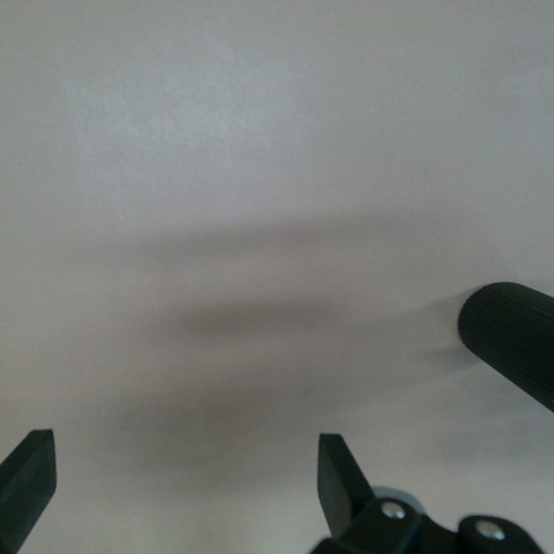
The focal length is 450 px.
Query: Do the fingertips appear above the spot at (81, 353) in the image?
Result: No.
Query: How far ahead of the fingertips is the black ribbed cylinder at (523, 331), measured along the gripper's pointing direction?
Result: 250 millimetres.
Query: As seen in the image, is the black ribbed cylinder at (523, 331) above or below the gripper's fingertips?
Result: The black ribbed cylinder at (523, 331) appears above the gripper's fingertips in the image.
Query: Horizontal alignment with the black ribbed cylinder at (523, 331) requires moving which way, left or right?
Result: Going by the photo, right.
